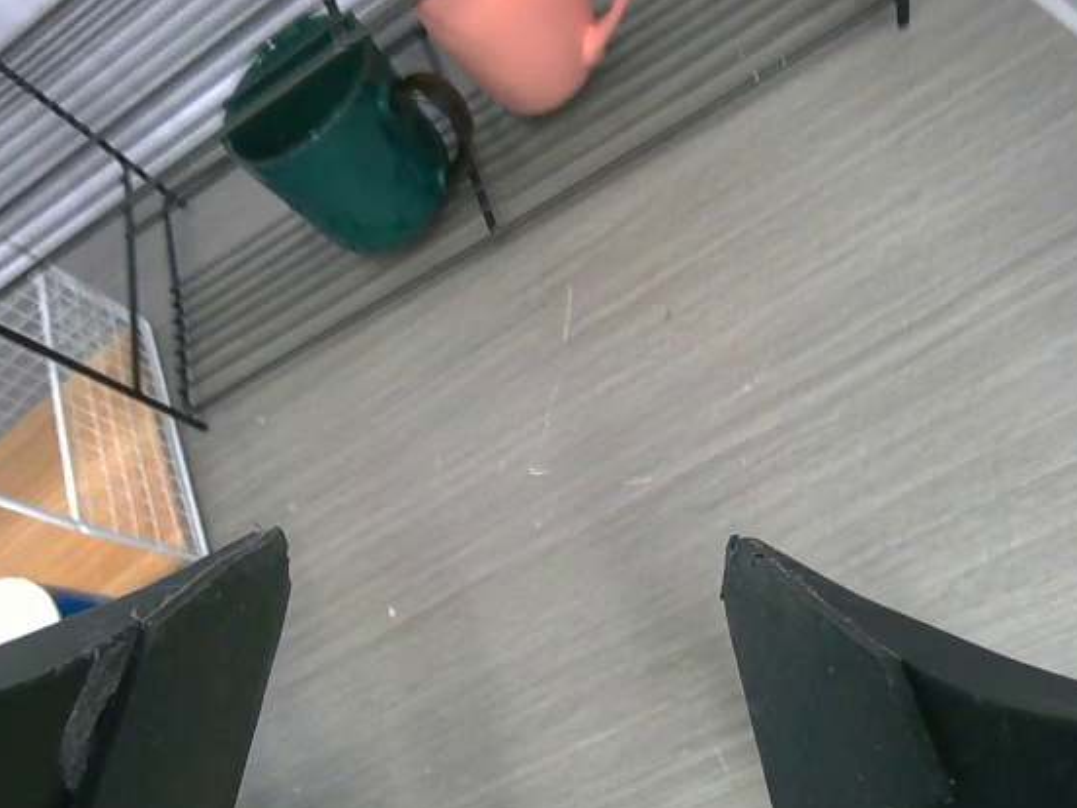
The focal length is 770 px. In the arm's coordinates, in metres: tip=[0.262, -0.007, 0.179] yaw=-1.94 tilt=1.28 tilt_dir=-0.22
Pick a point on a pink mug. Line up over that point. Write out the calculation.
Pink mug: pixel (523, 41)
Where the gripper would land: (702, 650)
Error right in the picture ≈ -0.044 m
Error up in the picture ≈ 0.267 m
Picture right, in the arm's axes = (cos(yaw), sin(yaw)) = (cos(-1.94), sin(-1.94)) = (-0.361, -0.933)
Picture up, in the arm's axes = (-sin(yaw), cos(yaw)) = (0.933, -0.361)
Move = error right × picture right + error up × picture up = -0.044 × (-0.361, -0.933) + 0.267 × (0.933, -0.361) = (0.265, -0.055) m
New position = tip + move = (0.262, -0.007) + (0.265, -0.055) = (0.527, -0.062) m
Length of the move = √(0.265² + (-0.055)²) = 0.271 m
Lined up before the move (within 0.02 m)? 0.271 ≥ 0.02, so no
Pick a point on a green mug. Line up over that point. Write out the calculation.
Green mug: pixel (346, 147)
Where the gripper would land: (702, 650)
Error right in the picture ≈ -0.123 m
Error up in the picture ≈ 0.219 m
Picture right, in the arm's axes = (cos(yaw), sin(yaw)) = (cos(-1.94), sin(-1.94)) = (-0.361, -0.933)
Picture up, in the arm's axes = (-sin(yaw), cos(yaw)) = (0.933, -0.361)
Move = error right × picture right + error up × picture up = -0.123 × (-0.361, -0.933) + 0.219 × (0.933, -0.361) = (0.249, 0.036) m
New position = tip + move = (0.262, -0.007) + (0.249, 0.036) = (0.511, 0.029) m
Length of the move = √(0.249² + 0.036²) = 0.252 m
Lined up before the move (within 0.02 m)? 0.252 ≥ 0.02, so no
